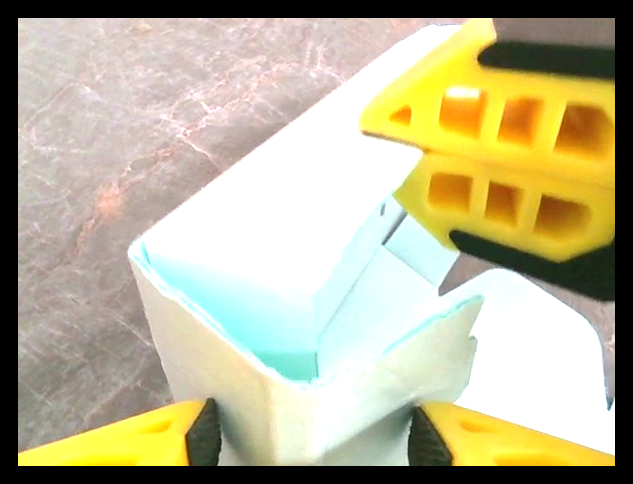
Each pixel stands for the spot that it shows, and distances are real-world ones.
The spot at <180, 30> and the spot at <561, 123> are 0.29 m apart.
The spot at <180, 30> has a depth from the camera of 0.33 m.
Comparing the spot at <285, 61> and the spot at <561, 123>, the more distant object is the spot at <285, 61>.
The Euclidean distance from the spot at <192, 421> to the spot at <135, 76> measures 0.25 m.
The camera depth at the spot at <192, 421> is 0.08 m.
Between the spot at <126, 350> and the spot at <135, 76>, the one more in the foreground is the spot at <126, 350>.
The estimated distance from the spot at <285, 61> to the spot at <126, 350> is 0.25 m.
